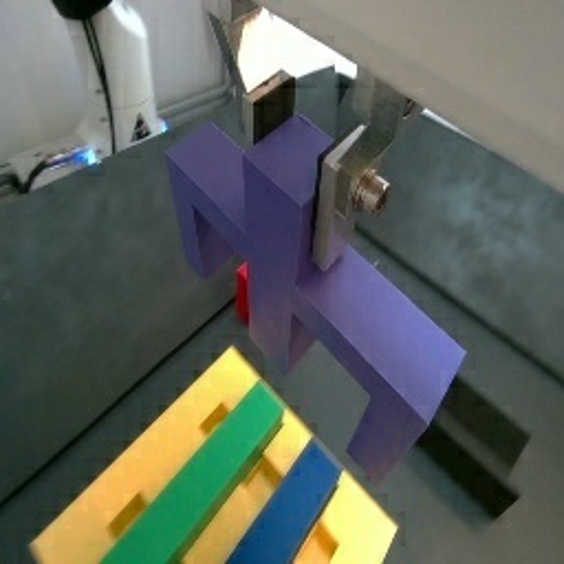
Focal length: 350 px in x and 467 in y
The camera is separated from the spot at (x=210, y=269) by 9.0 inches.
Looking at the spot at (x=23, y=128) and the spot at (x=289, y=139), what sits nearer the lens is the spot at (x=289, y=139).
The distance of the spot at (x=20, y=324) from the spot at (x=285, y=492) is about 12.1 inches.
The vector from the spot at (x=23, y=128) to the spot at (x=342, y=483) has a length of 36.0 inches.
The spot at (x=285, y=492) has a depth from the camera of 12.1 inches.
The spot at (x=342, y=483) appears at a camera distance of 13.6 inches.
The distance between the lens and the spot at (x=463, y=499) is 15.9 inches.
